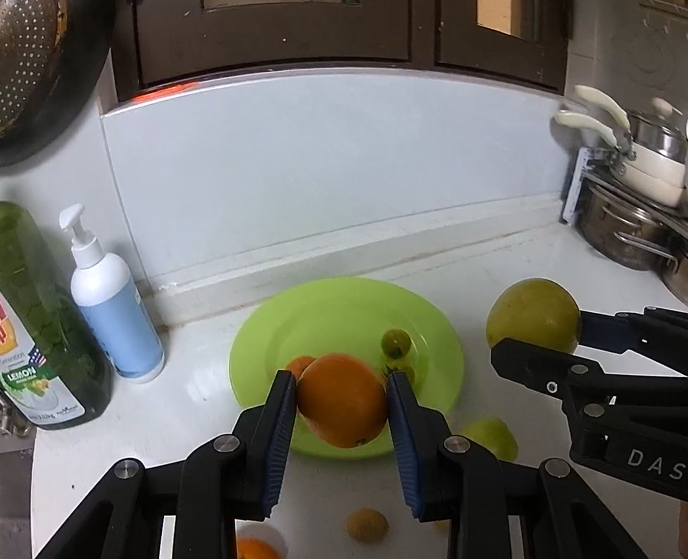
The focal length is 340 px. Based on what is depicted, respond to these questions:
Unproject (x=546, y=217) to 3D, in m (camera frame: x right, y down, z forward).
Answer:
(0.390, -0.123, 0.567)

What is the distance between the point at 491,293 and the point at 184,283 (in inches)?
14.73

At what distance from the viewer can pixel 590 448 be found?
7.3cm

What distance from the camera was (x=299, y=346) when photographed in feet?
1.097

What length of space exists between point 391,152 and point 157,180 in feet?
0.857

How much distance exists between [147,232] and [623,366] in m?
0.556

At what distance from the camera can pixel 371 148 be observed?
36.9 centimetres

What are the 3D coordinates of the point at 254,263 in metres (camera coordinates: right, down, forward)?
(-0.103, -0.019, 0.385)

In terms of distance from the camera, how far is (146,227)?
30.6 cm

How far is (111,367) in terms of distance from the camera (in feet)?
1.000

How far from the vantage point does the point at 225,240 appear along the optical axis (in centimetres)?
35.6

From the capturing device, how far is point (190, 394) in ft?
0.948

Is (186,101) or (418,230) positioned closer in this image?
(186,101)

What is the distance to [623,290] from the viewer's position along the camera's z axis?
414mm

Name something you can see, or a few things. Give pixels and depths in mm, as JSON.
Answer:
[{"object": "round lime-green plastic plate", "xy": [345, 306], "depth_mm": 377}, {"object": "round orange", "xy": [342, 400], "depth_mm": 106}]

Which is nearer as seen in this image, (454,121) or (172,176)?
(172,176)

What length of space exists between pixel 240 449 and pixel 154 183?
0.299m
